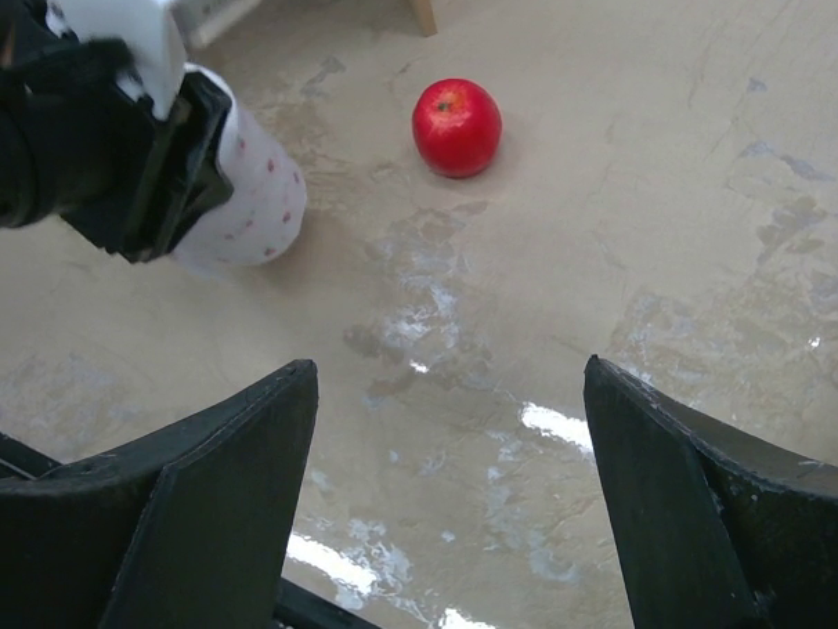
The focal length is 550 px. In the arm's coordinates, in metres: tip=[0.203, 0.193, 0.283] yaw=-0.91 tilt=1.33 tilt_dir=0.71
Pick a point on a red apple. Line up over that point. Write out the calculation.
Red apple: pixel (457, 126)
Going straight down, the gripper lands at: (519, 491)
Error right in the picture ~ -0.031 m
Error up in the picture ~ 0.271 m
Picture right, in the arm's axes = (cos(yaw), sin(yaw)) = (cos(-0.91), sin(-0.91)) = (0.614, -0.790)
Picture up, in the arm's axes = (-sin(yaw), cos(yaw)) = (0.790, 0.614)
Move = error right * picture right + error up * picture up = -0.031 * (0.614, -0.790) + 0.271 * (0.790, 0.614) = (0.195, 0.191) m
New position = tip + move = (0.203, 0.193) + (0.195, 0.191) = (0.398, 0.384) m
Distance to move = sqrt(0.195**2 + 0.191**2) = 0.273 m
Lined up to begin with (within 0.02 m)? 0.273 >= 0.02, so no
